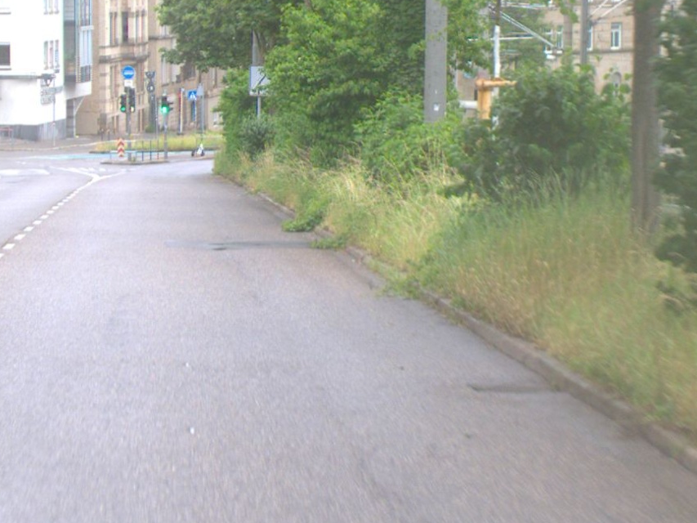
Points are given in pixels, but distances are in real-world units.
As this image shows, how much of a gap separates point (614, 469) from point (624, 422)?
228 centimetres

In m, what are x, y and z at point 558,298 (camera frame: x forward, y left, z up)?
(19.43, -1.45, -0.25)

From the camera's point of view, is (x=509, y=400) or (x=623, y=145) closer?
(x=509, y=400)

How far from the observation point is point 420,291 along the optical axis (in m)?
26.0

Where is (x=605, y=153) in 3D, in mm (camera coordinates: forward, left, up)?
(24136, -2196, 919)

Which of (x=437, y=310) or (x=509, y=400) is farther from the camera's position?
(x=437, y=310)

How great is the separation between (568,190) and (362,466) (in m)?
11.6

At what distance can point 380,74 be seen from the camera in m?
45.0

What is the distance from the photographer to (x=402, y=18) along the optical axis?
40.0 metres

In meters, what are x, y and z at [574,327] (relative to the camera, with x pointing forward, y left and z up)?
(18.61, -1.49, -0.43)

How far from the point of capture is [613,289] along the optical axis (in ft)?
61.6

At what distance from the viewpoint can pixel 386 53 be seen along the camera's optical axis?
44.8 m

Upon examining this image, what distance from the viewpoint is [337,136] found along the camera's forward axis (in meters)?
52.9

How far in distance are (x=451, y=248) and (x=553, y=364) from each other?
8.49 metres

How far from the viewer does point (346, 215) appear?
4189 centimetres

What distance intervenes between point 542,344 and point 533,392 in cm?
258

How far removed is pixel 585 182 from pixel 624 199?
1.35m

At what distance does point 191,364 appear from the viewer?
17779 millimetres

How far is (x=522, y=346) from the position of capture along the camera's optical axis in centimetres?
1984

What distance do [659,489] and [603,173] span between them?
12204 mm
